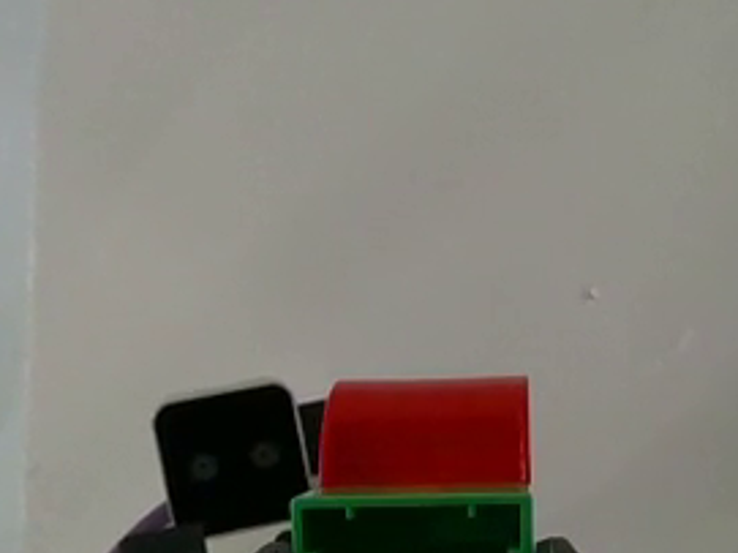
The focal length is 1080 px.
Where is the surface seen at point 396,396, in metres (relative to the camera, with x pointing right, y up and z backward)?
(0.004, -0.019, -0.169)

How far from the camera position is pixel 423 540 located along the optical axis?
138mm

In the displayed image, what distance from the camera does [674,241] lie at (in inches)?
27.98

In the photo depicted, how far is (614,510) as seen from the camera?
2.367ft

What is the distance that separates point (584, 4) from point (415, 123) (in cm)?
13.4

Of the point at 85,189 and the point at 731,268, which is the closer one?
the point at 731,268

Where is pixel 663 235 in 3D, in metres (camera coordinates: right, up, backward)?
(0.196, 0.027, -0.712)

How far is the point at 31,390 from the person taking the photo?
2.561ft

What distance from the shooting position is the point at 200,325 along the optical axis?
0.762 meters

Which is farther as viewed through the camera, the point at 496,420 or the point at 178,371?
the point at 178,371

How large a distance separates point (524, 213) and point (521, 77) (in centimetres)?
8.8

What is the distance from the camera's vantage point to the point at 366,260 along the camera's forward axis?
2.437 feet

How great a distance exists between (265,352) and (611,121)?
0.921ft

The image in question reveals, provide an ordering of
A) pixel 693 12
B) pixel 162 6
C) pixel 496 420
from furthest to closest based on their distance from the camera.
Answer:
pixel 162 6
pixel 693 12
pixel 496 420

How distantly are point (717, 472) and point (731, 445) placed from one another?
0.068 feet

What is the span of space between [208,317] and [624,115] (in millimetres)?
313

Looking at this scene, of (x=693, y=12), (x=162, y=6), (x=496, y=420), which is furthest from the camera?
(x=162, y=6)

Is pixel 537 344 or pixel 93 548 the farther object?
pixel 93 548

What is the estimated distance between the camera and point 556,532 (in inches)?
28.67

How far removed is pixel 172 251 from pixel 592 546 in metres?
0.354

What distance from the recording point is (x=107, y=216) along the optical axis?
0.768m

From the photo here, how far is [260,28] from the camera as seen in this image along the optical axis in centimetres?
74.9

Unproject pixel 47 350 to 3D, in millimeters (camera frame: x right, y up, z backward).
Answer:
(-225, -53, -778)
